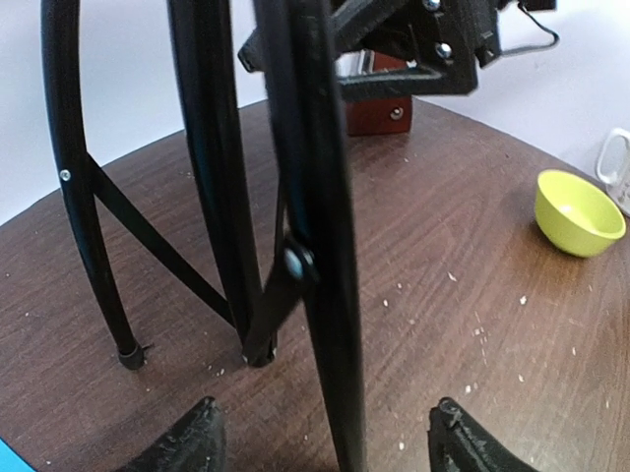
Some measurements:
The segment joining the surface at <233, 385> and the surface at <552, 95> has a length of 64.5 cm.
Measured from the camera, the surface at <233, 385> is 19.7 cm away.
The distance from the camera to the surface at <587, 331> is 22.1 cm.
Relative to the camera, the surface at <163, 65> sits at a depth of 42.0 cm.
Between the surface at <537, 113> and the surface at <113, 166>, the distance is 71.3 cm.
